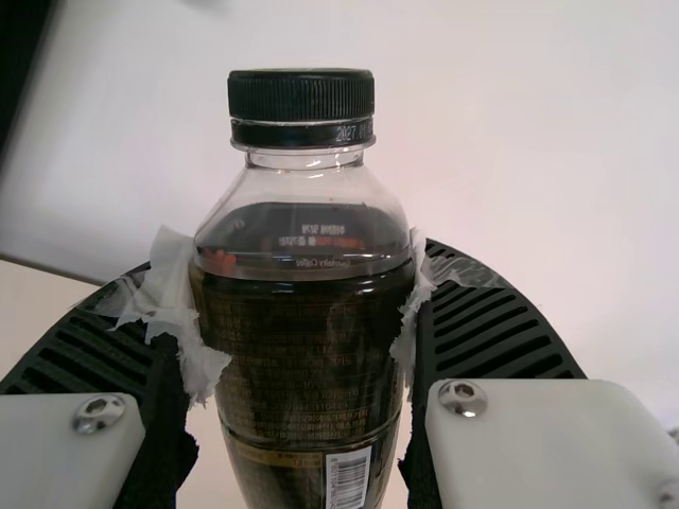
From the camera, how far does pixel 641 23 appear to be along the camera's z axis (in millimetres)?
370

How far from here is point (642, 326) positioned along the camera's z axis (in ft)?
2.173

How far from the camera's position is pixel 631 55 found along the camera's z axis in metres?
0.389

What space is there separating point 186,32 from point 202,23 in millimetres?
15

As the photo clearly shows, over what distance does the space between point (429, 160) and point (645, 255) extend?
14.80 inches

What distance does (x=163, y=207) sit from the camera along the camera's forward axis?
450 mm

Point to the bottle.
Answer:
(307, 339)

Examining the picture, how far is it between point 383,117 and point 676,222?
17.09 inches

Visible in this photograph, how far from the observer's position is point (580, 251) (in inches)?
22.26

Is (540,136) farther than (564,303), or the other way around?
(564,303)

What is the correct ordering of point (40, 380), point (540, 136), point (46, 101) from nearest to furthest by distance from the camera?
point (40, 380)
point (46, 101)
point (540, 136)

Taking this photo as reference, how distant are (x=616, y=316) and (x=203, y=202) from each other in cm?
63.5

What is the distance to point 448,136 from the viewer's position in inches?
16.86

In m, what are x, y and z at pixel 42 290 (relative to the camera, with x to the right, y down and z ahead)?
(-0.307, 0.044, 0.424)

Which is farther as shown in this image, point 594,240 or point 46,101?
point 594,240

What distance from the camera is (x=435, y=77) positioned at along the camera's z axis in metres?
0.382

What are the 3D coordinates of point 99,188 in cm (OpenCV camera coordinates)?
(-24.7, -6.1, 42.2)

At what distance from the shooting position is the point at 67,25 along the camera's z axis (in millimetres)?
313
